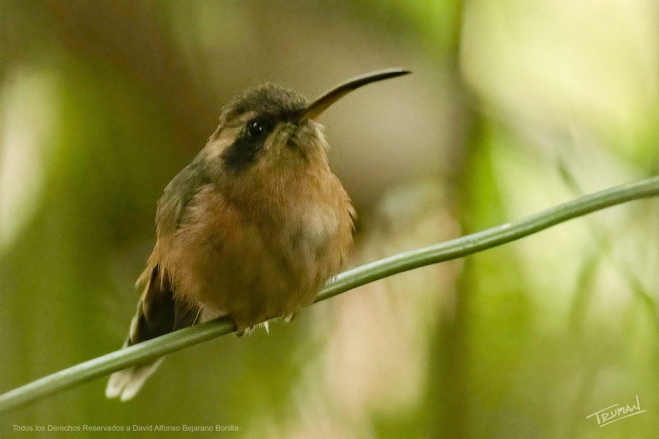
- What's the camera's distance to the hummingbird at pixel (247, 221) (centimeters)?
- I'd say 16.5 cm.
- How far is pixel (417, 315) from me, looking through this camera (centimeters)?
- Roughly 19.2 cm from the viewpoint.
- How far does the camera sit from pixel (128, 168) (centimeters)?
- Approximately 18.8 cm.
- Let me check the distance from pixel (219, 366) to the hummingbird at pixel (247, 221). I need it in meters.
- About 0.038 m apart.
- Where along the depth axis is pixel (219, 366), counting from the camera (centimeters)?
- The depth is 18.6 cm.
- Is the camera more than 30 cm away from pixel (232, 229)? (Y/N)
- N
